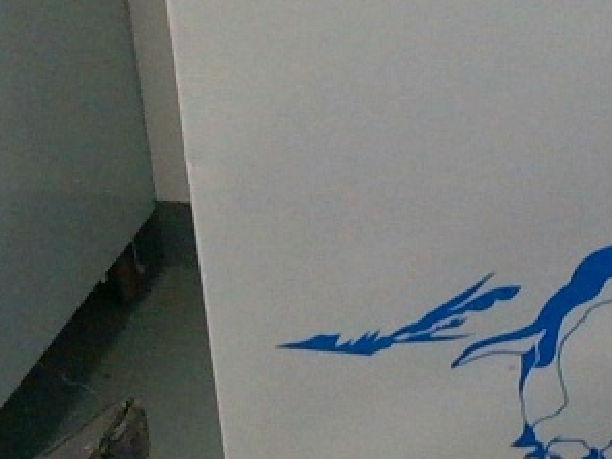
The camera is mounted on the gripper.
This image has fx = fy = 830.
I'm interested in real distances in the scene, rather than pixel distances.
**Question:** How far are point <563, 445> and point <596, 313> from each other? Roughly is fine. Tell me briefly.
**Answer:** Point <563, 445> and point <596, 313> are 80 mm apart.

**Question:** Point <460, 228> or point <125, 416>, which one's closer? Answer in a sentence.
**Answer:** Between point <460, 228> and point <125, 416>, the nearer to the camera turns out to be point <125, 416>.

**Question:** If you measured from the camera, would point <484, 160> or point <551, 410> be closer? Answer in a sentence.
**Answer:** In this photo, of point <484, 160> and point <551, 410>, the one closer to the camera is point <484, 160>.

**Question:** Could you estimate how far point <596, 313> is from the camera? Roughly is fine. Tell me briefly.
**Answer:** The distance from the camera to point <596, 313> is 348 mm.

